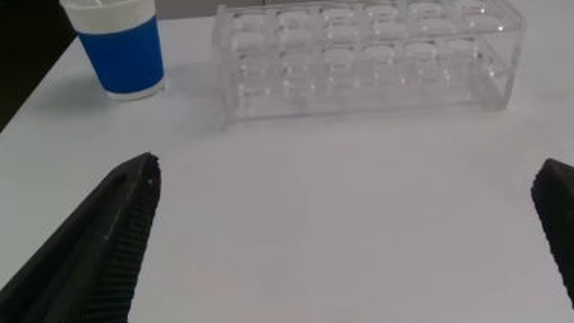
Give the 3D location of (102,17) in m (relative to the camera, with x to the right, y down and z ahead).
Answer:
(-0.149, -0.116, 0.411)

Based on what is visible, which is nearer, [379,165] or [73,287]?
[73,287]

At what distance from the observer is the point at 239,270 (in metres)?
0.29

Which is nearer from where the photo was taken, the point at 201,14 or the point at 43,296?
the point at 43,296

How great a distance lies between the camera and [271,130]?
1.343 ft

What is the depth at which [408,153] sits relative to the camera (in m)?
0.37

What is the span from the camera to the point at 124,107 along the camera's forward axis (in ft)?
1.51

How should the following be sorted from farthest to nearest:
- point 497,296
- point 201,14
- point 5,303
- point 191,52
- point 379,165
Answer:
point 201,14 → point 191,52 → point 379,165 → point 497,296 → point 5,303

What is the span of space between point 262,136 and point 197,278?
0.15 metres

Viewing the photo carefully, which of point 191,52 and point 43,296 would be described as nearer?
point 43,296

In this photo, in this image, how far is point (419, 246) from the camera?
0.29 meters

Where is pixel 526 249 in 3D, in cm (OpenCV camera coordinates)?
(14.3, 5.2, 28.6)

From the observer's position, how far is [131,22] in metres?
0.42

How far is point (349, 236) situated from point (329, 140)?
0.11 meters

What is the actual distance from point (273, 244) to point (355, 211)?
6.0cm

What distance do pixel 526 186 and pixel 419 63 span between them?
13.0 cm

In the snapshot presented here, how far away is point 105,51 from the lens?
1.412 feet

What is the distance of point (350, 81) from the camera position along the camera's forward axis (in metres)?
0.41

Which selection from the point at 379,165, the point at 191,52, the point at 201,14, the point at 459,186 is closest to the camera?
the point at 459,186

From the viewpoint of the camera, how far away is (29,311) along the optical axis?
7.4 centimetres

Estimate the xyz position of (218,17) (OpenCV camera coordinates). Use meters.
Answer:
(-0.055, -0.116, 0.406)

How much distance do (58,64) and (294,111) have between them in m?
0.29

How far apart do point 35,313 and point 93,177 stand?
0.33m
